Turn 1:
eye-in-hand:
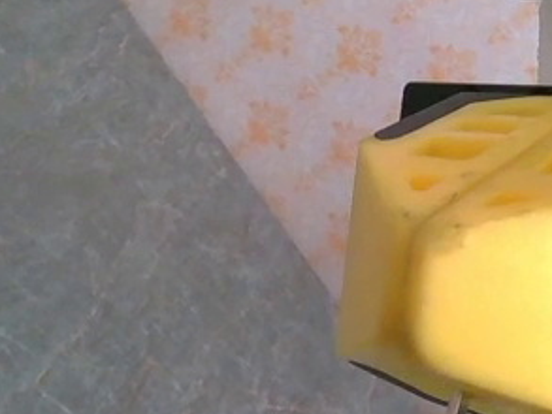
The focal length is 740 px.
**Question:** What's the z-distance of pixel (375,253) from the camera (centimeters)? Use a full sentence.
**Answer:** Pixel (375,253) has a depth from the camera of 8.2 cm.

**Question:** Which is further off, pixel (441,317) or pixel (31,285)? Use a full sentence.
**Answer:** Depth comparison of pixel (441,317) and pixel (31,285): the farther is pixel (31,285).

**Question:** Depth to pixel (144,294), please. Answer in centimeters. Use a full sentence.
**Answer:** From the lens, pixel (144,294) is about 52.8 cm away.

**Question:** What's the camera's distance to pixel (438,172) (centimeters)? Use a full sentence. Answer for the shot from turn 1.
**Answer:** Along the camera's viewing axis, pixel (438,172) is 8.9 cm out.

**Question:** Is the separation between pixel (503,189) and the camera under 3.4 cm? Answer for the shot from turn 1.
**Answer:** No

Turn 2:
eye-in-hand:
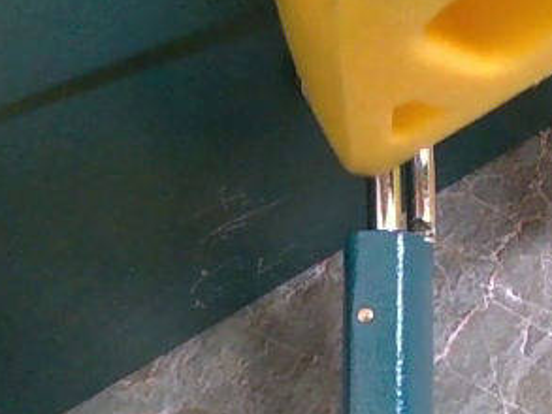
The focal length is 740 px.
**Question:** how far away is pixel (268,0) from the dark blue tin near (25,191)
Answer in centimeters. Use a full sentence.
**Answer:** The distance separating the dark blue tin near (25,191) and pixel (268,0) is roughly 3.2 cm.

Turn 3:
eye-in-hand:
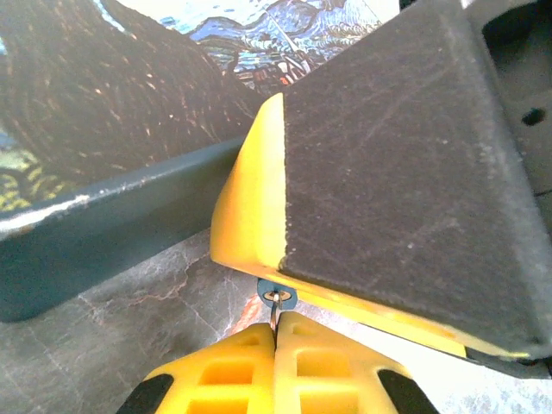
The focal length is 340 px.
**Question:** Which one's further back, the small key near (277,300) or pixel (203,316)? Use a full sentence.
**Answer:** Comparing pixel (203,316) and the small key near (277,300), the more distant object is pixel (203,316).

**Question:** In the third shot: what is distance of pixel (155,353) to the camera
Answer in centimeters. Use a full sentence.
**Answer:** Relative to the camera, pixel (155,353) sits at a depth of 11.6 cm.

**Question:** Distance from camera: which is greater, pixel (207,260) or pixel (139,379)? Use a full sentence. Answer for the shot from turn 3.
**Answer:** In terms of distance to the camera, between pixel (207,260) and pixel (139,379) the larger belongs to pixel (207,260).

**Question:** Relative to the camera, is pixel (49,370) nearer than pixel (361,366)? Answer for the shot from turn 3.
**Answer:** No

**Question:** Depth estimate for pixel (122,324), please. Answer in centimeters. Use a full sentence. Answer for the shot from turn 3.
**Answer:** Seen from the camera, pixel (122,324) lies at a depth of 11.5 cm.

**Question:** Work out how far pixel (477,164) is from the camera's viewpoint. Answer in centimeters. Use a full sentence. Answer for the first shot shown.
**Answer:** The estimated depth of pixel (477,164) from the camera is 9.0 cm.

